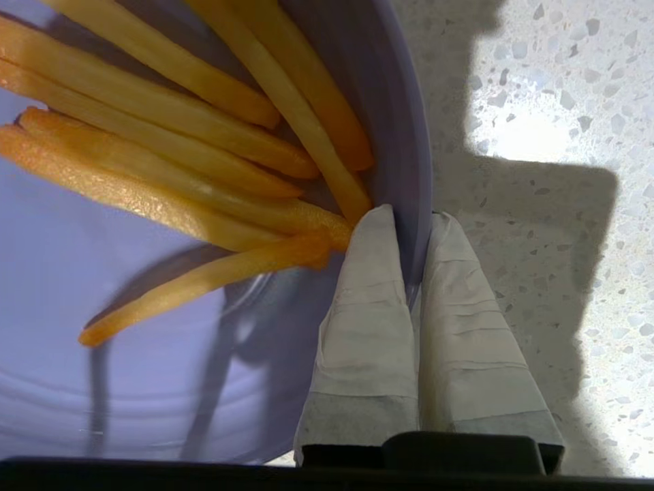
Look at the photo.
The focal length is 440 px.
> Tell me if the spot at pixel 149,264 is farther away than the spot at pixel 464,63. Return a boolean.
True
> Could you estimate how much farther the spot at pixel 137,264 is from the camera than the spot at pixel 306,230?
Roughly 23 mm
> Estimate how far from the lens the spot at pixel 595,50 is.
Roughly 110 mm
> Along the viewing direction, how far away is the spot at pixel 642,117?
Roughly 114 mm
